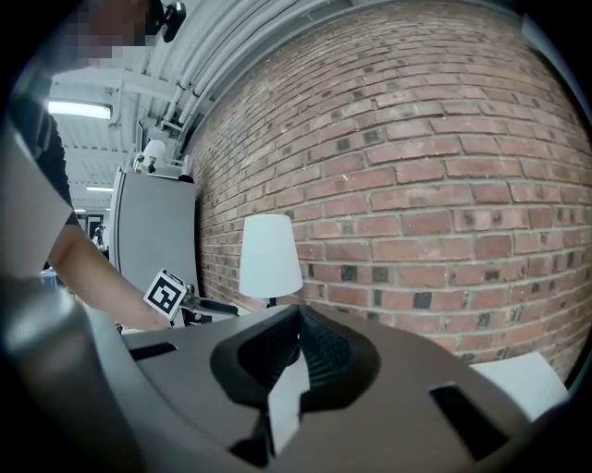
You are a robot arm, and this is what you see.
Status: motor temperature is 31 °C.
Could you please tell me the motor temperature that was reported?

The reported motor temperature is 31 °C.

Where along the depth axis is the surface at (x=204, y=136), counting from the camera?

107.4 cm

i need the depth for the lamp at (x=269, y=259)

29.1 cm

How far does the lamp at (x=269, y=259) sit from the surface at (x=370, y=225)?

24.6 cm

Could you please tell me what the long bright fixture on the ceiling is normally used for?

Lighting the room.

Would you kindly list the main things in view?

I can see a brick wall, a white lamp, a black-and-white square marker, a tall grey cabinet-like object, ceiling pipes, a person's arm and a gripper.

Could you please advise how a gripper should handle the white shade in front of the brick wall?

Gently, without squeezing hard.

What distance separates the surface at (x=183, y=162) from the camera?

116.8 cm

